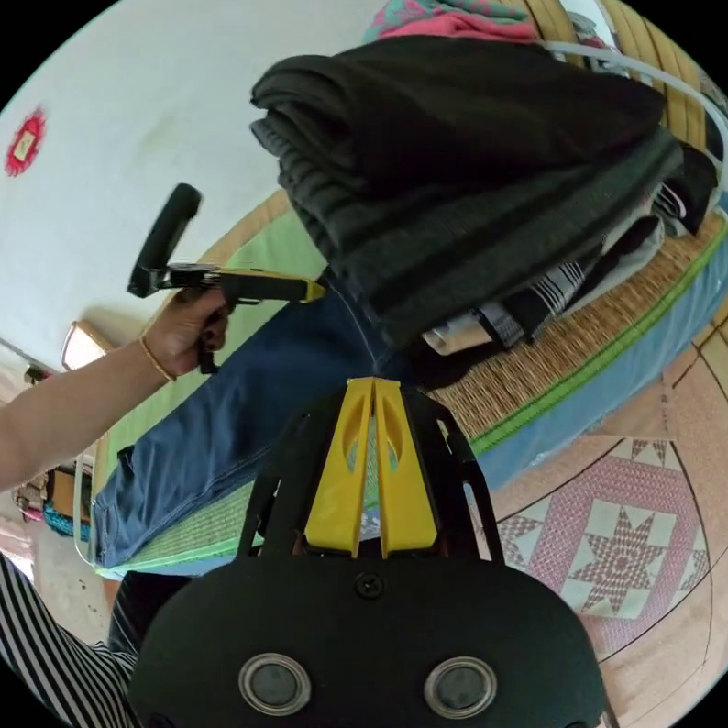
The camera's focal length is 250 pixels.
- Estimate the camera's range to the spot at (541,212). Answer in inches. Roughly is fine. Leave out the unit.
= 5
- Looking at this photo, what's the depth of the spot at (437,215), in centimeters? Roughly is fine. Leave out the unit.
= 11
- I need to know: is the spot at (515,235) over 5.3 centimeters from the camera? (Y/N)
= Y
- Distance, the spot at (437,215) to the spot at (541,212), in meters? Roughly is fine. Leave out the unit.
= 0.07
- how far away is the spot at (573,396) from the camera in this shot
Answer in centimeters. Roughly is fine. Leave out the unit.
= 23
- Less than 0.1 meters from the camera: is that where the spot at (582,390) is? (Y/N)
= N
